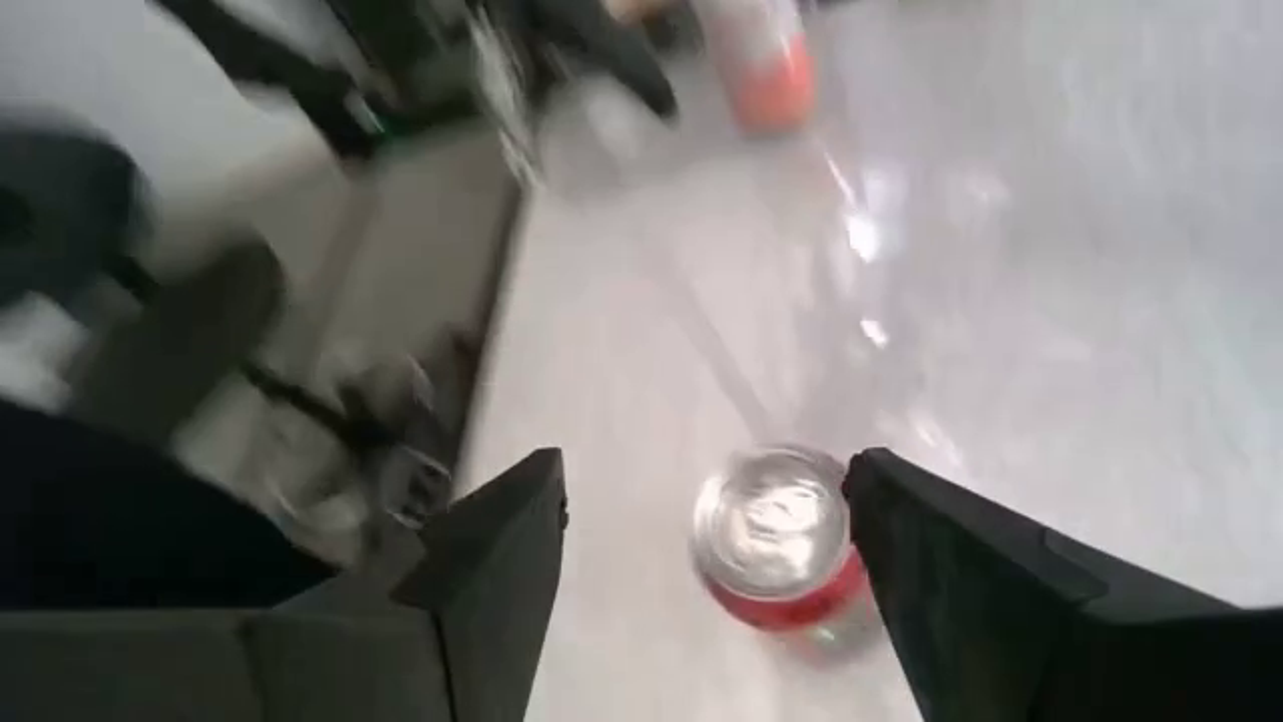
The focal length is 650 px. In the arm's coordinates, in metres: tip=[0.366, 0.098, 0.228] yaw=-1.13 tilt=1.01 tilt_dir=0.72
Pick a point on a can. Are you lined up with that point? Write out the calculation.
Can: at (776, 560)
Spot straight below the gripper: (887, 678)
Error right in the image ≈ -0.017 m
Error up in the image ≈ 0.019 m
Image right, in the arm's axes = (cos(yaw), sin(yaw)) = (cos(-1.13), sin(-1.13)) = (0.427, -0.904)
Image up, in the arm's axes = (-sin(yaw), cos(yaw)) = (0.904, 0.427)
Move = error right × image right + error up × image up = -0.017 × (0.427, -0.904) + 0.019 × (0.904, 0.427) = (0.010, 0.023) m
Goal = tip + move = (0.366, 0.098) + (0.010, 0.023) = (0.376, 0.121) m
Length of the move = √(0.010² + 0.023²) = 0.025 m
Lined up (within 0.02 m)? 0.025 ≥ 0.02, so no
